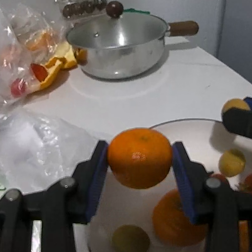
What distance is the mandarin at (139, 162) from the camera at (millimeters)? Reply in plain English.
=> The mandarin at (139, 162) is at a depth of 100 millimeters.
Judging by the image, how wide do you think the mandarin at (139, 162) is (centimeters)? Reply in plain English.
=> A gripper closing on the mandarin at (139, 162) needs an opening of about 3.8 centimeters.
